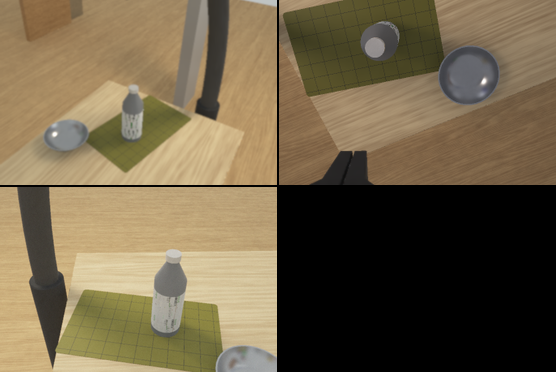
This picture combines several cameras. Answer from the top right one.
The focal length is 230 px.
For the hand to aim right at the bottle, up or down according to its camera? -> In the picture, up.
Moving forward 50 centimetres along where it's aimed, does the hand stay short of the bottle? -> no
